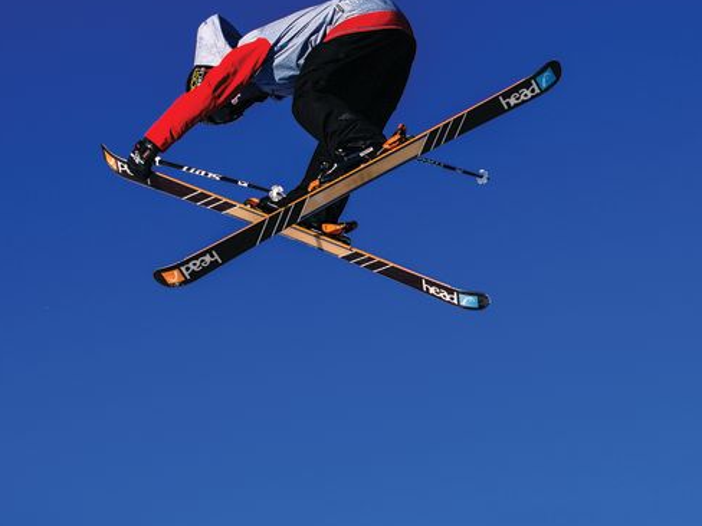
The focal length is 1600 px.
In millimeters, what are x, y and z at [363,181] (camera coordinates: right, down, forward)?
(115, -772, 15123)

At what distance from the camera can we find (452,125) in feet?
48.6

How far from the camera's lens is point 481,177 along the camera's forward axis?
15.4 metres

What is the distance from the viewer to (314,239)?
1601cm

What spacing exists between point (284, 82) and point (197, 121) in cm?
90

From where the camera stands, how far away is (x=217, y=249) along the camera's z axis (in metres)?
15.8

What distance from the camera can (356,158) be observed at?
14881 mm

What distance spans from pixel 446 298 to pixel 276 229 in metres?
1.81

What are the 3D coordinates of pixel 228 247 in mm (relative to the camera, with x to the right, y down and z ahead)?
(-1211, -153, 15804)

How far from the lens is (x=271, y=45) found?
1486 cm

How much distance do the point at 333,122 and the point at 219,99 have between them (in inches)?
42.3

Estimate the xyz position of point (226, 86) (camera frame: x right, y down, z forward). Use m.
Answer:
(-1.15, -1.64, 14.80)

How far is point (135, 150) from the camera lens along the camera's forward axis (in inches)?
613

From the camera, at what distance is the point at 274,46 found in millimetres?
14898

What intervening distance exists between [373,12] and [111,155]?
420cm

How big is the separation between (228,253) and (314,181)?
1.18 metres

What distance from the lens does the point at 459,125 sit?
1484 centimetres
